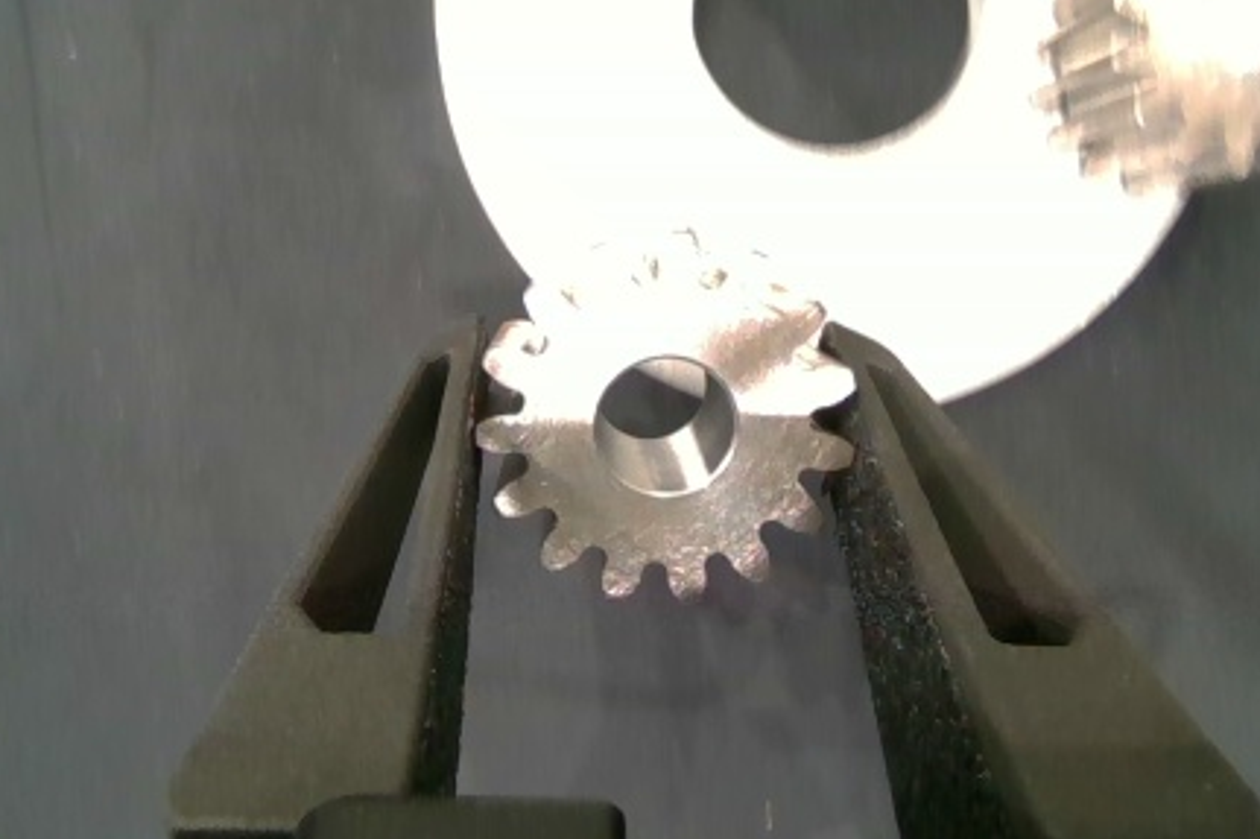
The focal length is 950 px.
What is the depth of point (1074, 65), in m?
0.155
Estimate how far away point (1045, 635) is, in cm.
8.1
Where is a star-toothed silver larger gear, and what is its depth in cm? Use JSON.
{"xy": [612, 340], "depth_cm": 10.1}
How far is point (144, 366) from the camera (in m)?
0.175
